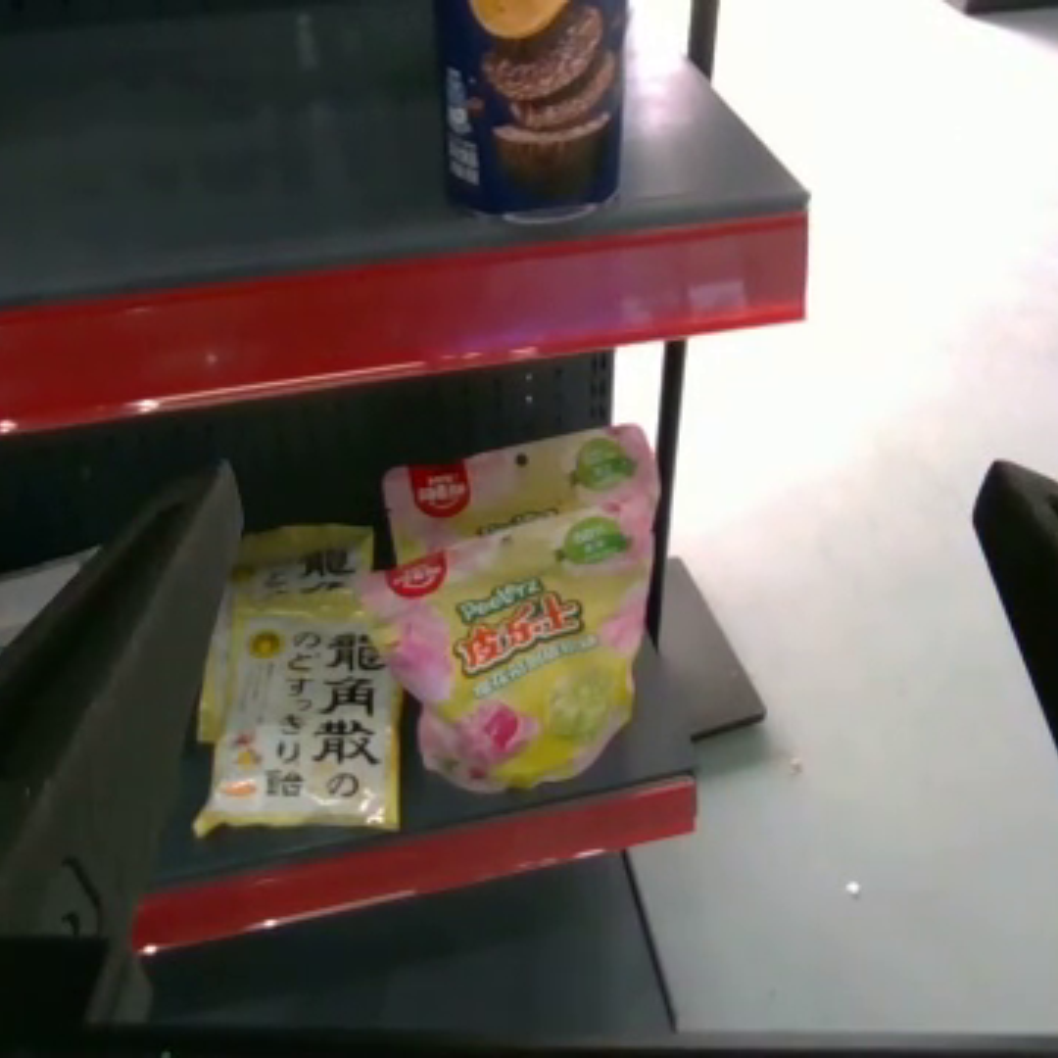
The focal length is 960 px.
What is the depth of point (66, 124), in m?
0.43
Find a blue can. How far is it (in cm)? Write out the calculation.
Location: (527, 48)
Edges: (445, 110), (621, 110)
Size in pixels = 621 - 445 = 176 px
Real size: about 6.3 cm
Distance from the camera = focal length * real size / size in pixels = 960 * 6.3 / 176 = 34.4 cm
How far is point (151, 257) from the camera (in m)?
0.34
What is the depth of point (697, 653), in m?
1.43
